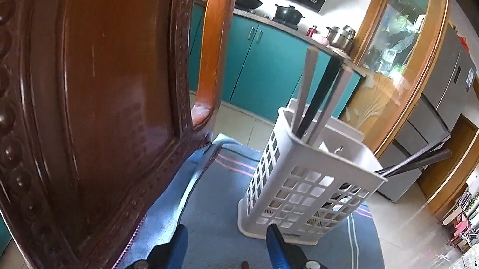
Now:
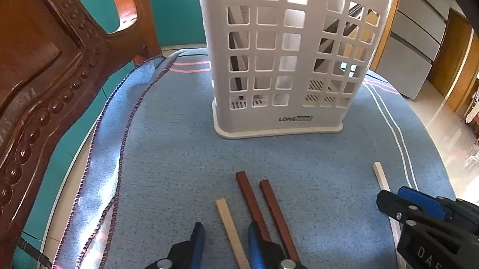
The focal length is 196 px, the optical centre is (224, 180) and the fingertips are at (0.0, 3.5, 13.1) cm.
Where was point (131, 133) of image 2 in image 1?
[185, 213]
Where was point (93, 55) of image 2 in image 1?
[181, 144]
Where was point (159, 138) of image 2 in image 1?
[201, 223]
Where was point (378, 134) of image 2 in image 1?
[339, 251]
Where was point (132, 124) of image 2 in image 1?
[186, 205]
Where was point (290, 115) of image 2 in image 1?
[288, 232]
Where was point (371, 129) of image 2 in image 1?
[336, 246]
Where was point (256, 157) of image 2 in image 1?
[259, 254]
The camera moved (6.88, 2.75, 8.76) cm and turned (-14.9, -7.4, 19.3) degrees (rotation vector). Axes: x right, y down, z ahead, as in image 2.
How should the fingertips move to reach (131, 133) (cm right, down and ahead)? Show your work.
In image 1: (185, 213)
Lens distortion: too large to triangulate
Estimated depth ≈ 15.6 cm
Right of the camera ≈ -8.2 cm
Down from the camera ≈ -4.2 cm
From the fingertips = (right, down, depth) − fingertips = (-8.2, -4.2, 15.6) − (0.0, 3.5, 13.1) = (-8.2, -7.7, 2.5) cm
If I closed now, would that point be between the fingertips? no
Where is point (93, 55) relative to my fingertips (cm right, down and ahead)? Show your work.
In image 1: (181, 144)
Lens distortion: too large to triangulate
Estimated depth ≈ 11.2 cm
Right of the camera ≈ -11.1 cm
Down from the camera ≈ -10.6 cm
From the fingertips = (right, down, depth) − fingertips = (-11.1, -10.6, 11.2) − (0.0, 3.5, 13.1) = (-11.1, -14.1, -1.9) cm
If I closed now, would that point be between the fingertips? no
